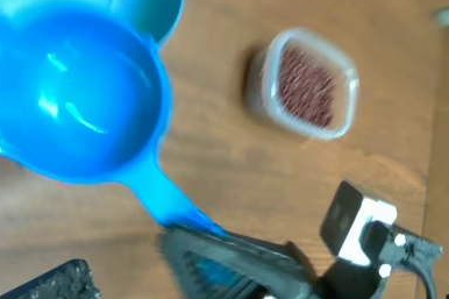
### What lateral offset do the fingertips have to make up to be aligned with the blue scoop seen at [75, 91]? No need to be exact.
I need to move sideways to line up with the blue scoop seen at [75, 91], and the move is 0.11m left.

